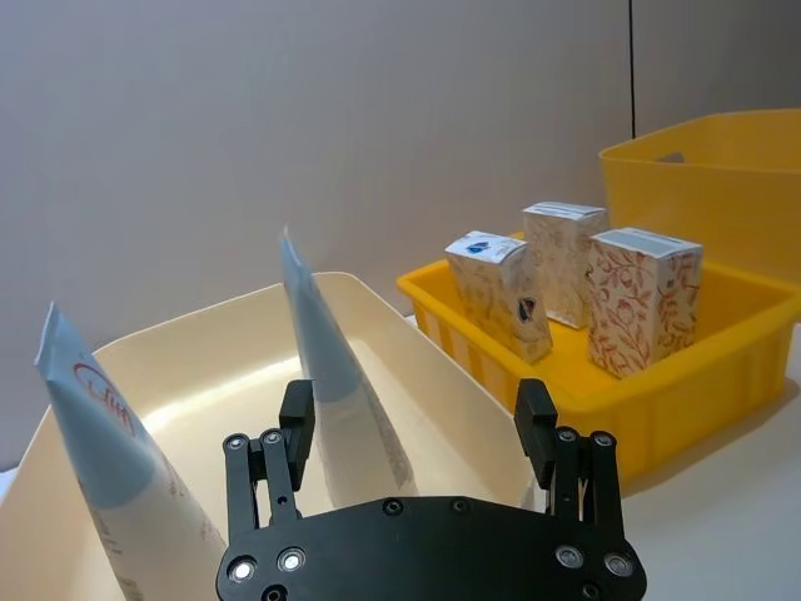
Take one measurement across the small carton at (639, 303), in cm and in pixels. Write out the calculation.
Real size ≈ 6.6 cm
Endpoints: (591, 299), (694, 308)
Size in pixels = sqrt((694 - 591)^2 + (308 - 299)^2) = 103 px
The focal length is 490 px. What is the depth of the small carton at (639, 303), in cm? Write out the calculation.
Depth = focal length * real size / size in pixels = 490 * 6.6 / 103 = 31.4 cm
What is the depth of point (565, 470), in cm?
14.9
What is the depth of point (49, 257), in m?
0.39
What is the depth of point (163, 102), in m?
0.39
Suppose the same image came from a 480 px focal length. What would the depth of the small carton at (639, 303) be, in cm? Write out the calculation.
Depth = focal length * real size / size in pixels = 480 * 6.6 / 103 = 30.8 cm
